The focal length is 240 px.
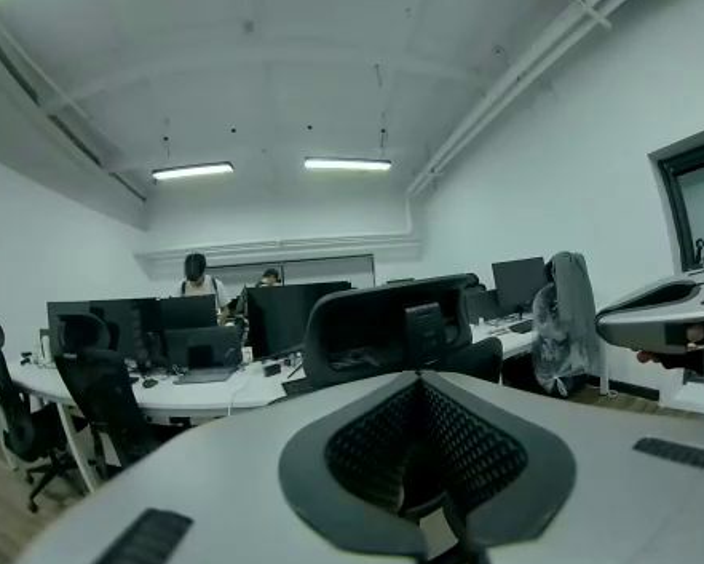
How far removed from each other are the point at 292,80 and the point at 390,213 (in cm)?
294.8

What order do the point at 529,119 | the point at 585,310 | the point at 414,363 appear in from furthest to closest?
the point at 529,119 → the point at 585,310 → the point at 414,363

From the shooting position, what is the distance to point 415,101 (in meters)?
2.594

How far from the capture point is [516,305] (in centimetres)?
164.1

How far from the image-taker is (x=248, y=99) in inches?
101.37

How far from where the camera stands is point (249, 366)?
1536 millimetres

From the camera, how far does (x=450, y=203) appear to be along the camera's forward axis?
11.628 feet

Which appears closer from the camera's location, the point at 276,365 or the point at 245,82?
the point at 276,365

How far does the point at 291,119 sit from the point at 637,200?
4.015 metres

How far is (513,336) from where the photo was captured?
126.5 cm

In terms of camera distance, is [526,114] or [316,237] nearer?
[526,114]

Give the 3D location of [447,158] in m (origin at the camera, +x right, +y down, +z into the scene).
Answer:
(1.313, -1.765, 2.964)

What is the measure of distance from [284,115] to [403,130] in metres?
1.763

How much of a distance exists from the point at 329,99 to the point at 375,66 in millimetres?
786

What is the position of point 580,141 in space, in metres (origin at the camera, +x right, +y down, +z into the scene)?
(1.902, -1.192, 1.244)

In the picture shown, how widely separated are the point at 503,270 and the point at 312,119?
317.2 centimetres

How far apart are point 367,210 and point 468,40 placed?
3333 mm

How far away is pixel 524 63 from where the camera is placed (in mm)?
1200

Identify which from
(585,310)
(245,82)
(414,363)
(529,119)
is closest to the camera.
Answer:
(414,363)

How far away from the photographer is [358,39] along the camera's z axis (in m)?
1.733

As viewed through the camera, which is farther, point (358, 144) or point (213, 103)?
point (358, 144)

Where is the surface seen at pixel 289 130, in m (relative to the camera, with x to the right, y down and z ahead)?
(-1.024, -2.200, 3.237)

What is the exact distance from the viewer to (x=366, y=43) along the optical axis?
70.31 inches
